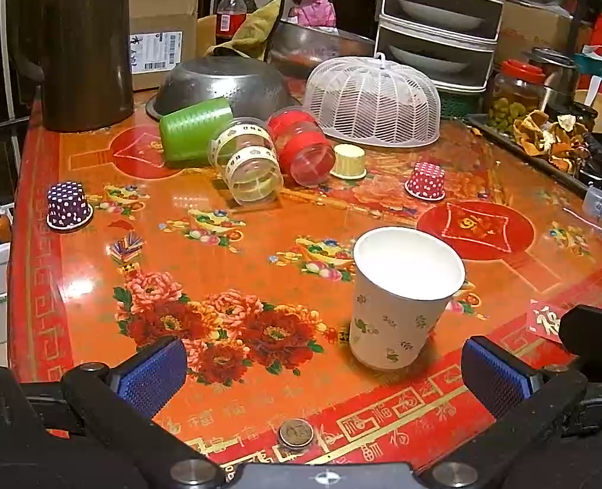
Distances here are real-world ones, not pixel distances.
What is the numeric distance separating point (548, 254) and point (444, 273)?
261mm

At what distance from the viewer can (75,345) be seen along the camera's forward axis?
287mm

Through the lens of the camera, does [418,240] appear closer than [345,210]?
Yes

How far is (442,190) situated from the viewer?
1.659ft

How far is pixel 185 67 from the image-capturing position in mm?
651

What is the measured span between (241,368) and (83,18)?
0.531m

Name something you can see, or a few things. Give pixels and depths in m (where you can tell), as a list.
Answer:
- coin (295,432): 0.250 m
- table (44,294): 0.323 m
- red jar (303,145): 0.471 m
- paper cup (404,297): 0.243 m
- clear jar (252,169)
- white mesh cover (374,103)

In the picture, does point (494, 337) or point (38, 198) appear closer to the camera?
point (494, 337)

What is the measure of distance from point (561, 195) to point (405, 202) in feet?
0.907

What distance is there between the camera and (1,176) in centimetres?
110.9

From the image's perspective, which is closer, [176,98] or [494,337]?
[494,337]

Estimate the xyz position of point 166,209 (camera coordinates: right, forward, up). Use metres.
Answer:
(-0.138, 0.440, 0.035)

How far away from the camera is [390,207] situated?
48.8 cm

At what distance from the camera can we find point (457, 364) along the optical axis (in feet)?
1.022

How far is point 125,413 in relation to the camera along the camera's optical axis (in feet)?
0.246

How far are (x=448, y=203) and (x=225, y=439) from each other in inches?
15.22

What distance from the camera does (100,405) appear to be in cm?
7.7

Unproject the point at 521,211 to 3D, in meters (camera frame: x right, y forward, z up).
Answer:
(0.283, 0.519, 0.042)
